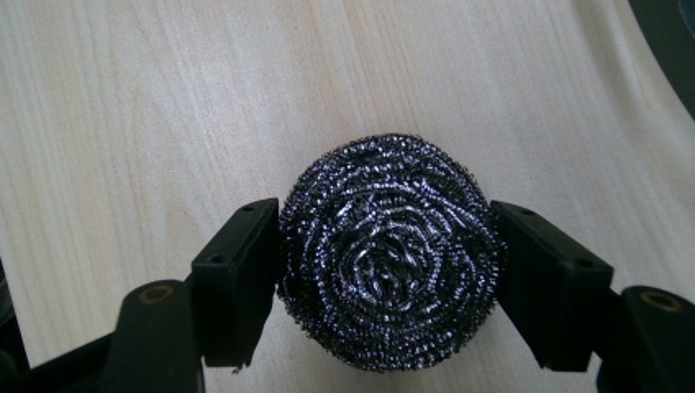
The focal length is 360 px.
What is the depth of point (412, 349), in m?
0.078
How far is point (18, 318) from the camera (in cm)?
12.9
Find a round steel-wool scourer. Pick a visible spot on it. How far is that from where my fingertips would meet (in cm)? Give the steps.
Where the fingertips would meet: pixel (375, 217), depth ≈ 11.2 cm
Round steel-wool scourer: pixel (394, 246), depth ≈ 7.6 cm
Ahead = object depth - fingertip depth = 7.6 - 11.2 = -3.6 cm
Right of the fingertips ≈ 0.1 cm
Down from the fingertips ≈ 0.4 cm
Total distance = √(ahead² + right² + down²) = √((-3.6)² + 0.1² + 0.4²) = 3.6 cm
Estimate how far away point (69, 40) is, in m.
0.128
